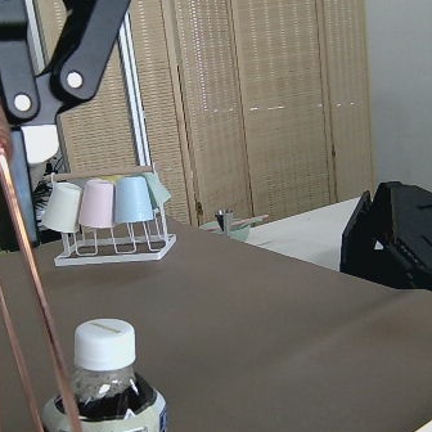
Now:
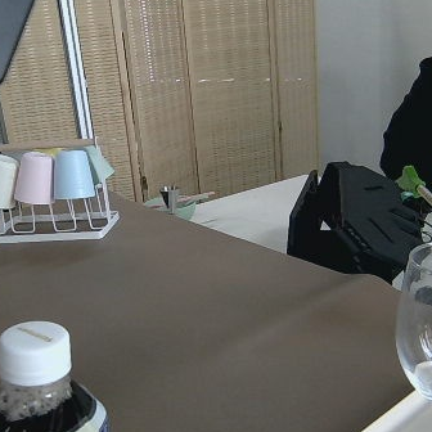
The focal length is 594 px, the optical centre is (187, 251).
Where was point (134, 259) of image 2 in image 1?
[191, 278]
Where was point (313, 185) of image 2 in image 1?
[365, 206]
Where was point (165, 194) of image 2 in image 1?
[220, 218]
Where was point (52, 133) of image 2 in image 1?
[111, 162]
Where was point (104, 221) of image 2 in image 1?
[162, 244]
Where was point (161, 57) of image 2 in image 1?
[214, 87]
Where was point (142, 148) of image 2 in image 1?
[196, 175]
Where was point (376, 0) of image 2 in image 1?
[428, 23]
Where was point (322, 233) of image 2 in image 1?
[376, 252]
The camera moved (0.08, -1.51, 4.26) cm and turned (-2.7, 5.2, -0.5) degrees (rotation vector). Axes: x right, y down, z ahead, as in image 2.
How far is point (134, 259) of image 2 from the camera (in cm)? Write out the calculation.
Match in image 1: (191, 278)
Lens distortion: small
Corrected for the turn = (191, 278) rotated by (2.7, -5.2, 0.5) degrees = (137, 250)
Parallax in y = 250 − 259 = -9 px, too small to triangulate
Depth ≈ 98.0 cm
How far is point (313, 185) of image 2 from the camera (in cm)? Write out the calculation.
Match in image 1: (365, 206)
Lens distortion: small
Corrected for the turn = (365, 206) rotated by (2.7, -5.2, 0.5) degrees = (309, 180)
Parallax in y = 180 − 185 = -5 px, too small to triangulate
Depth ≈ 108.9 cm
